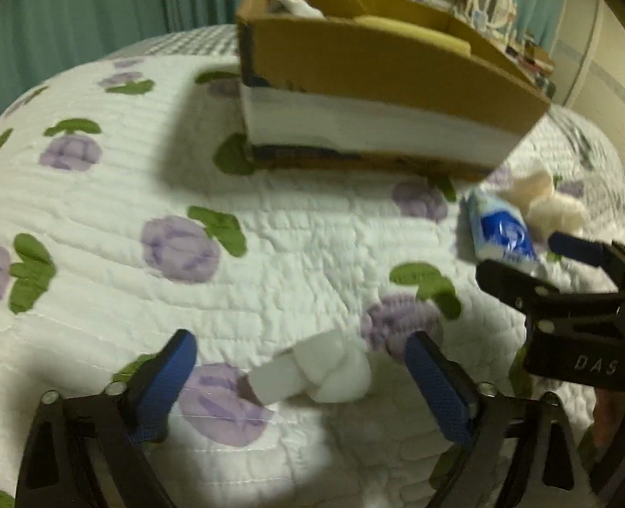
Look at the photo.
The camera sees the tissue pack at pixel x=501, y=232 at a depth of 154 mm.
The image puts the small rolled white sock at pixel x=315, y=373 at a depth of 106 mm.
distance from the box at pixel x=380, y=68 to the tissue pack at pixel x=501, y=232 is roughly 134 mm
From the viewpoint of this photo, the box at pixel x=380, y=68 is 107 mm away.
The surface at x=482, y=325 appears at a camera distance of 136 mm.
